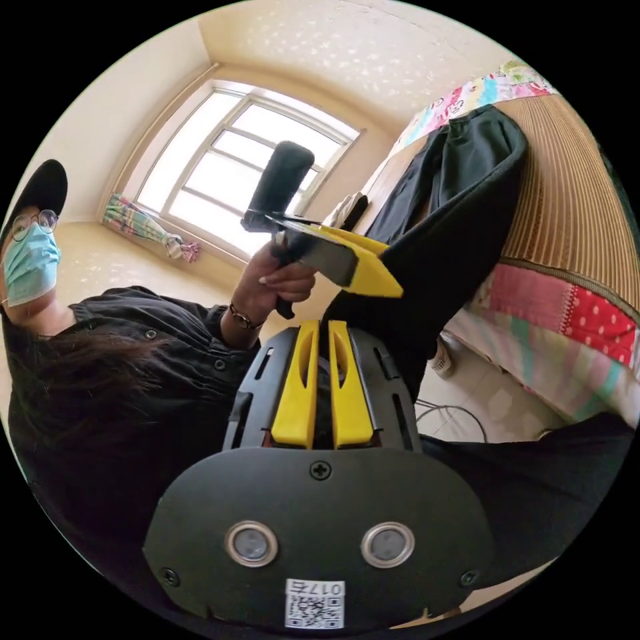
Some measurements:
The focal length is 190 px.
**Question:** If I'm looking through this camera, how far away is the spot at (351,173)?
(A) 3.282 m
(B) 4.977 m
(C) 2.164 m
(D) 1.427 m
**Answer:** D

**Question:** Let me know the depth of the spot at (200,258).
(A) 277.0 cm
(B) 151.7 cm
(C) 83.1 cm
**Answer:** B

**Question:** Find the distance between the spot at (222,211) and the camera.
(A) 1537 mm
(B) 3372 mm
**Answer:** A

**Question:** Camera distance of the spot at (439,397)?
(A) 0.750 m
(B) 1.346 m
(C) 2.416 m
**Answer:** A

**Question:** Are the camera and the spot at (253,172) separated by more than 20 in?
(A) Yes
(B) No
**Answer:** A

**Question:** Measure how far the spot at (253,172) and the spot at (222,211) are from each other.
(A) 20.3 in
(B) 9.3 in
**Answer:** A

